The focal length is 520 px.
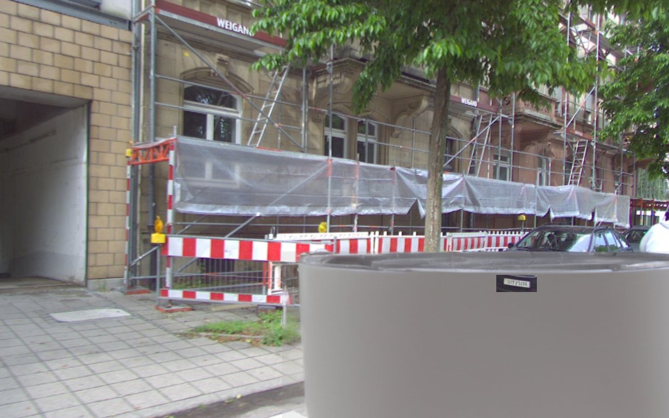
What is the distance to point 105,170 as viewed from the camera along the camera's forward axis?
27.1 ft

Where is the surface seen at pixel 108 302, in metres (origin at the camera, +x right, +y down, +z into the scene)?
(-3.34, 1.32, 7.36)

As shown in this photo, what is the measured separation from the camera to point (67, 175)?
8996 millimetres

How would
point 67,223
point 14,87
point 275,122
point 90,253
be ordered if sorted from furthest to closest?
point 275,122 > point 67,223 > point 90,253 > point 14,87

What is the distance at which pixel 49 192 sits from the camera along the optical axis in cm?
983

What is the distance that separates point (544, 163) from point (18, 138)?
17733mm

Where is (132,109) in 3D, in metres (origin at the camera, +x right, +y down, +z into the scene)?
(-3.43, -1.62, 8.57)

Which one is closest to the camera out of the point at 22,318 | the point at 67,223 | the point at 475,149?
the point at 22,318

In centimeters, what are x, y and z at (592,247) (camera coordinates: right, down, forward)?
(490, 70, 1023)

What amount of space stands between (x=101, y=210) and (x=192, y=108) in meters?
2.63

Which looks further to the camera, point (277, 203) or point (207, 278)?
point (207, 278)

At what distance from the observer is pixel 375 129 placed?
13.4 meters

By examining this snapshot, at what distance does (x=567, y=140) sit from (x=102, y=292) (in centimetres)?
1578

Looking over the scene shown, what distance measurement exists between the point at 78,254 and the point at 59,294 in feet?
3.49

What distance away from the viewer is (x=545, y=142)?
744 inches

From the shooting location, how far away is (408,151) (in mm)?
13836

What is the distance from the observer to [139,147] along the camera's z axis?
26.3 feet

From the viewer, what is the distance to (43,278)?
32.8 ft

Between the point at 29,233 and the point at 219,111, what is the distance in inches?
200

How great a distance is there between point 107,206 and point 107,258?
826 millimetres

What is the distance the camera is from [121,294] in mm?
7918

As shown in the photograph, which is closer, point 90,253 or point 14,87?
point 14,87

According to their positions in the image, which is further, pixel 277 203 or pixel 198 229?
pixel 198 229
